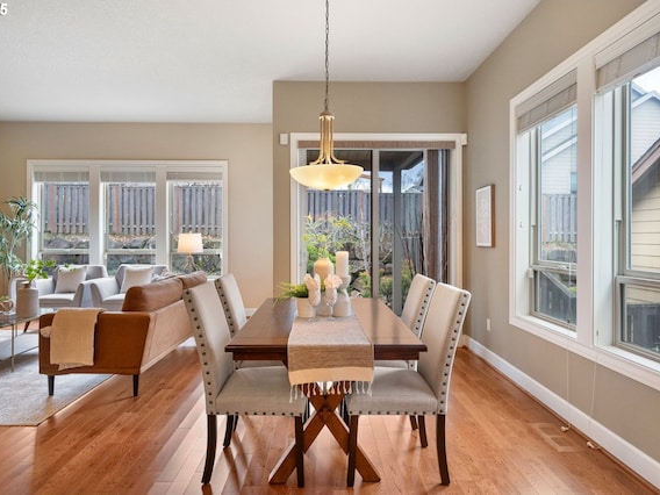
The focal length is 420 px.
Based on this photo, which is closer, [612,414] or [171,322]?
[612,414]

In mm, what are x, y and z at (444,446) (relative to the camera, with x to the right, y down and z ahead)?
(551, 959, 2040)

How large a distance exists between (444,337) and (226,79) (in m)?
3.94

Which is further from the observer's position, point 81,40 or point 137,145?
point 137,145

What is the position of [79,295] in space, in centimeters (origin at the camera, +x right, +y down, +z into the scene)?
(-316, 61, 531)

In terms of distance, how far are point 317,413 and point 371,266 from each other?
297cm

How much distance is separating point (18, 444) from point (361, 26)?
150 inches

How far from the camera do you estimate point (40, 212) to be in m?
6.63

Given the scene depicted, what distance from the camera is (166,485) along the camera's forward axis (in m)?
2.04

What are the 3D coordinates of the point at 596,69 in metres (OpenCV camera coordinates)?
(1.58, -1.06, 2.52)

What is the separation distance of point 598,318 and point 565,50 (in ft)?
5.81

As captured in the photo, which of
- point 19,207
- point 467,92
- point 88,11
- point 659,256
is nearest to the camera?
point 659,256

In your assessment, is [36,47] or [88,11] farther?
[36,47]

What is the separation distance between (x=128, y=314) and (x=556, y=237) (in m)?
3.27

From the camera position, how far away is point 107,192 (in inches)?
261

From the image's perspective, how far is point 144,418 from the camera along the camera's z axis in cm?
280

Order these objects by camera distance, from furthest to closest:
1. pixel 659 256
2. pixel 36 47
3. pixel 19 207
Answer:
pixel 19 207 → pixel 36 47 → pixel 659 256

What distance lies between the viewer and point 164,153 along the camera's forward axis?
654cm

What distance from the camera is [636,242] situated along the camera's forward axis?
237 centimetres

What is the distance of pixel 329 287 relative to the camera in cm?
232

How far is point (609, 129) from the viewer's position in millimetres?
2522

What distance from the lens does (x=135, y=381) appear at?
3.20 meters

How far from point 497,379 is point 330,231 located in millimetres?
2339
